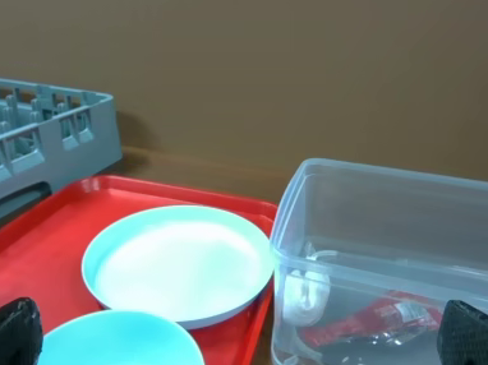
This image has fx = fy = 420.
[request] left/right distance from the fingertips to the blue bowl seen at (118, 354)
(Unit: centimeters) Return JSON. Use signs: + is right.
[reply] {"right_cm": -9}
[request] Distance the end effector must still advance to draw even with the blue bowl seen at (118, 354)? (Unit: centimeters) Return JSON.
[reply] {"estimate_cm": 14}
